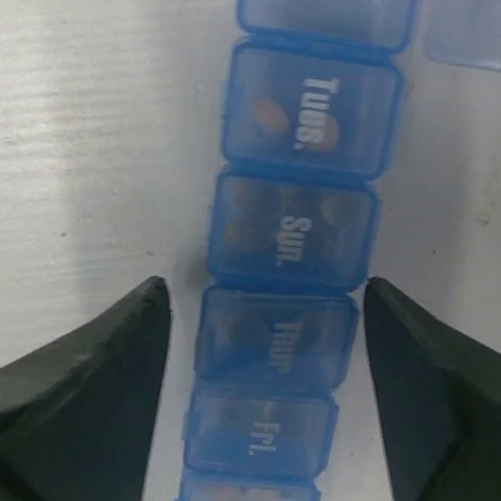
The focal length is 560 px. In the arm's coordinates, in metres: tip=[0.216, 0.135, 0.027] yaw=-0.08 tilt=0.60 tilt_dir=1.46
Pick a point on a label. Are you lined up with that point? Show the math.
Label: at (321, 90)
Where the gripper would land, going straight down: (268, 290)
Error right in the image ~ 0.012 m
Error up in the image ~ 0.052 m
Image right, in the arm's axes = (cos(yaw), sin(yaw)) = (cos(-0.08), sin(-0.08)) = (0.997, -0.080)
Image up, in the arm's axes = (-sin(yaw), cos(yaw)) = (0.080, 0.997)
Move = error right * image right + error up * image up = 0.012 * (0.997, -0.080) + 0.052 * (0.080, 0.997) = (0.016, 0.051) m
Goal = tip + move = (0.216, 0.135) + (0.016, 0.051) = (0.232, 0.186) m
Distance to move = sqrt(0.016**2 + 0.051**2) = 0.053 m
Lined up (within 0.02 m)? 0.053 >= 0.02, so no
